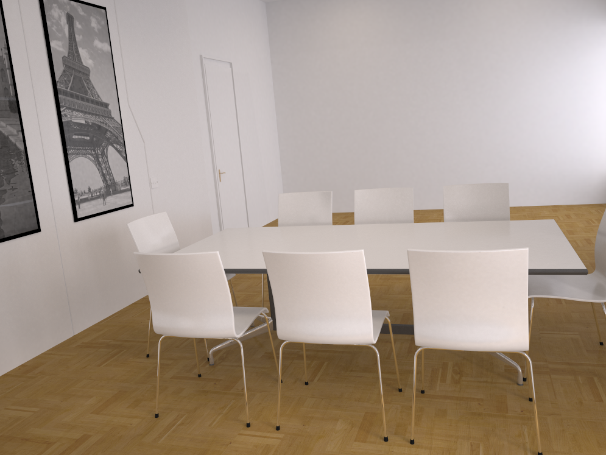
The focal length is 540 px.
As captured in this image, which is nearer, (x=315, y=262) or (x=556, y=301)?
(x=315, y=262)

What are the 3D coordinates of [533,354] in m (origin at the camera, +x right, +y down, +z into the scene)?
(1.39, 0.76, 3.28)

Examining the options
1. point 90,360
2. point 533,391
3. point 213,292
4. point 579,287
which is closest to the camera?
point 533,391

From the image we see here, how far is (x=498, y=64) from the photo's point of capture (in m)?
7.84

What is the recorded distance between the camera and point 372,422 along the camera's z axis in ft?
8.85

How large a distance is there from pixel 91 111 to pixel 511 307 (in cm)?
371

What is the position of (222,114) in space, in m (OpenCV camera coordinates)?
(-1.07, -1.50, 7.14)

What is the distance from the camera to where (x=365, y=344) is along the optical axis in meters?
2.56

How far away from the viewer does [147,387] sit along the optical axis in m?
3.29

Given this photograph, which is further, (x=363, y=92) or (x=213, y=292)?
(x=363, y=92)

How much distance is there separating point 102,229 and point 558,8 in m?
6.73

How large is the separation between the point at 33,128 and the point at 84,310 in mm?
1499

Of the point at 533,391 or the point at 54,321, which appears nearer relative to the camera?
the point at 533,391

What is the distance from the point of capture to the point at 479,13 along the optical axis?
307 inches

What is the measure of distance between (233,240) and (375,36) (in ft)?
18.6

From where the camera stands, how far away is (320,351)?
3594mm

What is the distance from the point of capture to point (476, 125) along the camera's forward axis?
811 cm

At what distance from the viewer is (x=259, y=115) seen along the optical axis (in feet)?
27.5

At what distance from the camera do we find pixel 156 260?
2.65 m

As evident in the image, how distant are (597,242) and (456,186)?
47.2 inches

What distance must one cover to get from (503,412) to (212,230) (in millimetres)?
4777

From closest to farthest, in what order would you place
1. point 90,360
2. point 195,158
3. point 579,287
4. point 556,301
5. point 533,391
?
point 533,391
point 579,287
point 90,360
point 556,301
point 195,158

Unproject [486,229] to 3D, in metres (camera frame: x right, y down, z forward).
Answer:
(1.17, 0.02, 3.44)
